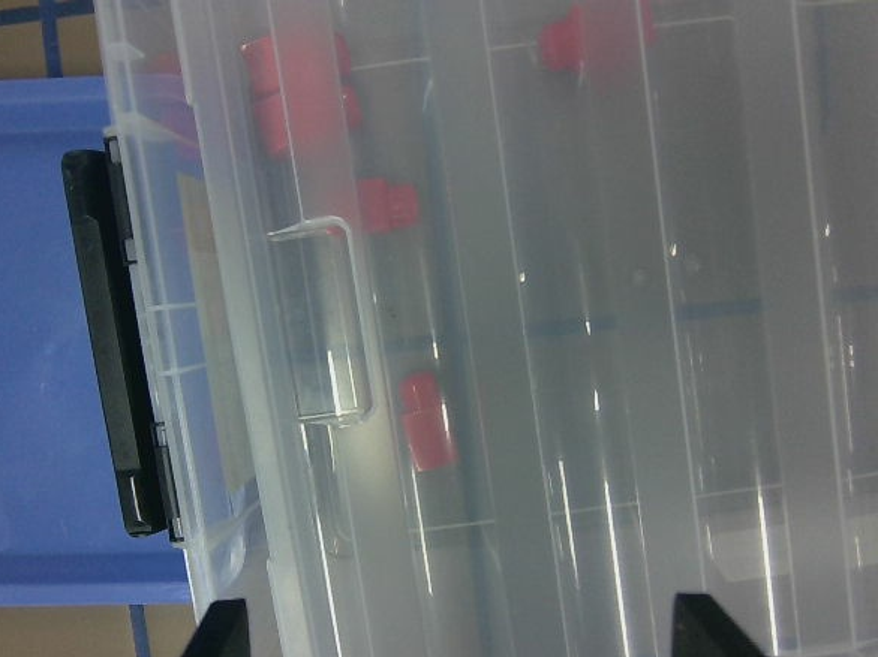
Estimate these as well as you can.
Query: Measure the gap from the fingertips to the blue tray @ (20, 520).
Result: approx. 41.9 cm
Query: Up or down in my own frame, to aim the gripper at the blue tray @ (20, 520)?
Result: down
